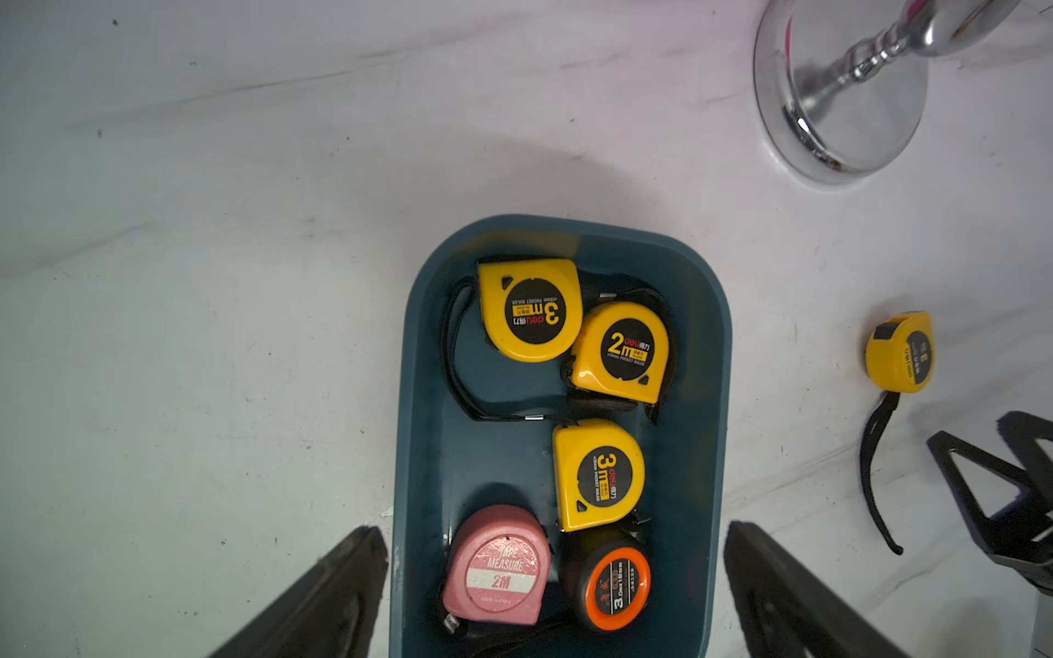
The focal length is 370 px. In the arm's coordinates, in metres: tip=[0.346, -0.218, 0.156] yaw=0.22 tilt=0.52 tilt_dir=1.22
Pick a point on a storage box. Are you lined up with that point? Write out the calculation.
Storage box: at (486, 459)
Going straight down, the gripper lands at: (476, 412)
Gap right in the image ≈ 0.007 m
Gap up in the image ≈ -0.028 m
Image right, in the arm's axes = (cos(yaw), sin(yaw)) = (cos(0.22), sin(0.22)) = (0.976, 0.218)
Image up, in the arm's axes = (-sin(yaw), cos(yaw)) = (-0.218, 0.976)
Move = gap right * image right + gap up * image up = 0.007 * (0.976, 0.218) + (-0.028) * (-0.218, 0.976) = (0.013, -0.026) m
Goal = tip + move = (0.346, -0.218) + (0.013, -0.026) = (0.359, -0.244) m
Length of the move = sqrt(0.013^2 + (-0.026)^2) = 0.029 m
Lined up (within 0.02 m)? 0.029 >= 0.02, so no
